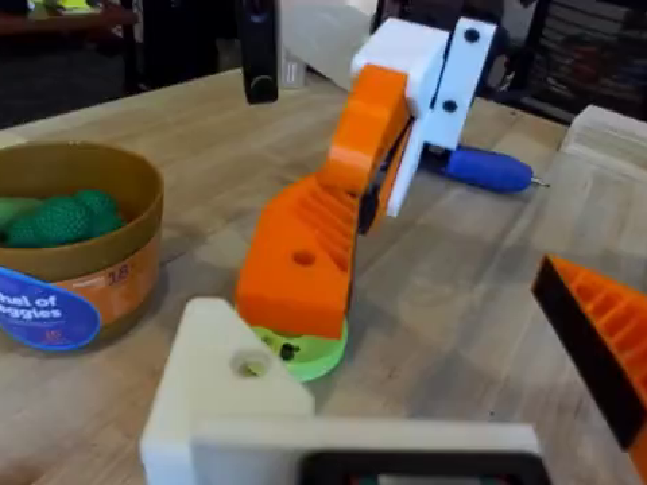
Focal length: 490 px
Q: I want to know how far the surface at (131,349) is from the camera. Use cm.
A: 35.0cm.
Q: Depth of the surface at (484,350) from the viewer in cm?
A: 40.7cm.
Q: Estimate, in the real 3D scene, the distance from the surface at (510,354) to the surface at (237,263). Use cm.
A: 24.6cm.
Q: How far is the surface at (510,354) from me, looking through this camera in cm?
A: 40.7cm.
Q: The surface at (477,232) is how far from the camera in cm?
A: 55.5cm.
Q: Compare the depth of the surface at (237,263) and the surface at (312,93). Which is farther?
A: The surface at (312,93).
